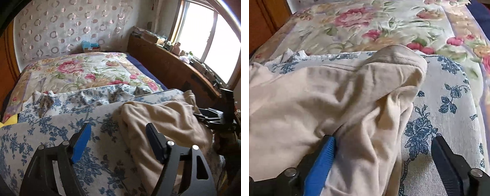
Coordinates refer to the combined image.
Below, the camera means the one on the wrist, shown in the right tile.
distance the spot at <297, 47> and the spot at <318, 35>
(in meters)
Just about 0.147 meters.

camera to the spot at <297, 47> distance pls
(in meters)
It's roughly 0.912 meters from the lens.

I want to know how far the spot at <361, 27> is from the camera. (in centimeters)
Depth: 89.3 centimeters.

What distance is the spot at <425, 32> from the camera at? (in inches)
29.6 inches.

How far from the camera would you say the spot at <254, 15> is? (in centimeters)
It's roughly 90.0 centimeters from the lens.

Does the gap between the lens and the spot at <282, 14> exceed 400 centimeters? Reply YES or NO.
NO

